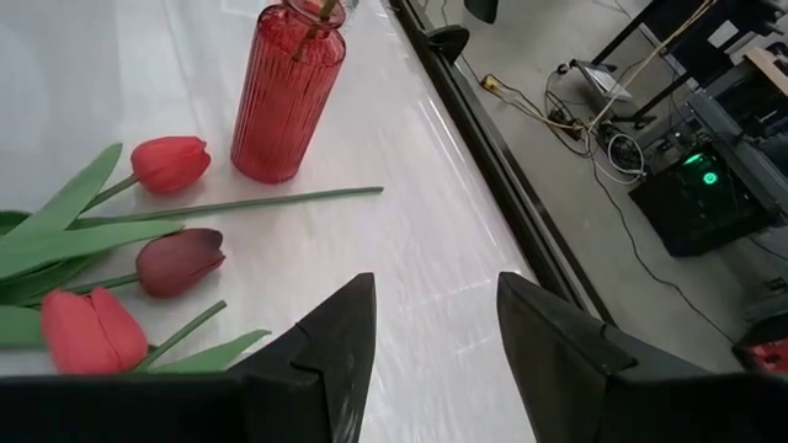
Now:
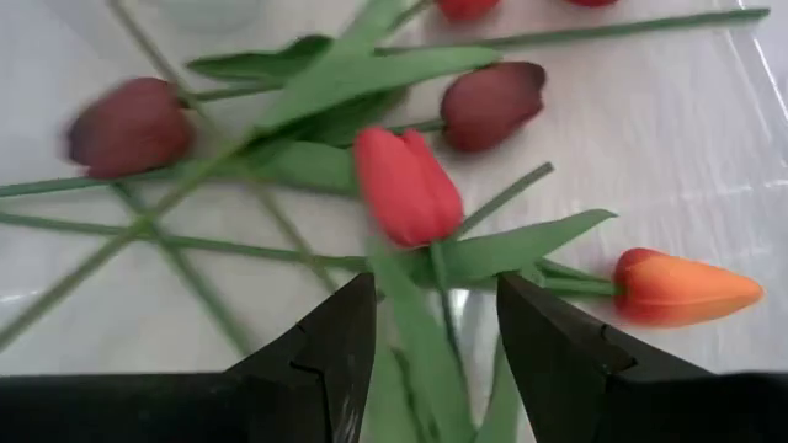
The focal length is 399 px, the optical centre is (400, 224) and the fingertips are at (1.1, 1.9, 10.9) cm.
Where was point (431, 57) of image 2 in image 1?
[121, 229]
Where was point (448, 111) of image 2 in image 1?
[140, 268]
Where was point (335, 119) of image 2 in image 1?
[25, 281]
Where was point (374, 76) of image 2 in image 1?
[62, 248]
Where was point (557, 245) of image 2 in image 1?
[228, 361]
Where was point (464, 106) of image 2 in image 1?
[151, 264]
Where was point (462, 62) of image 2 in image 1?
[149, 232]
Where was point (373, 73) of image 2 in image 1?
[62, 245]
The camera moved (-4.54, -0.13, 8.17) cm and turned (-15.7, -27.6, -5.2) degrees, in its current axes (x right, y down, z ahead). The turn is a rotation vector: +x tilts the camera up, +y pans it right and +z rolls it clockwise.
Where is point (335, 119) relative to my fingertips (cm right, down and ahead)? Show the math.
Same point in image 1: (25, 281)
Lens distortion: too large to triangulate
Depth: about 17.0 cm
Right of the camera = (x - centre x) * depth / focal length = (335 - 400) * 17.0 / 399 = -2.8 cm
Down from the camera = (y - centre y) * depth / focal length = (119 - 224) * 17.0 / 399 = -4.5 cm
From the fingertips = (right, down, depth) - fingertips = (-2.8, -4.5, 17.0) - (1.1, 1.9, 10.9) = (-3.9, -6.4, 6.1) cm
Between the fingers? no
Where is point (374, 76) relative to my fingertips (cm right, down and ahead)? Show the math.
Same point in image 1: (62, 248)
Lens distortion: too large to triangulate
Depth: about 15.3 cm
Right of the camera = (x - centre x) * depth / focal length = (374 - 400) * 15.3 / 399 = -1.0 cm
Down from the camera = (y - centre y) * depth / focal length = (76 - 224) * 15.3 / 399 = -5.7 cm
From the fingertips = (right, down, depth) - fingertips = (-1.0, -5.7, 15.3) - (1.1, 1.9, 10.9) = (-2.1, -7.6, 4.4) cm
Between the fingers? no
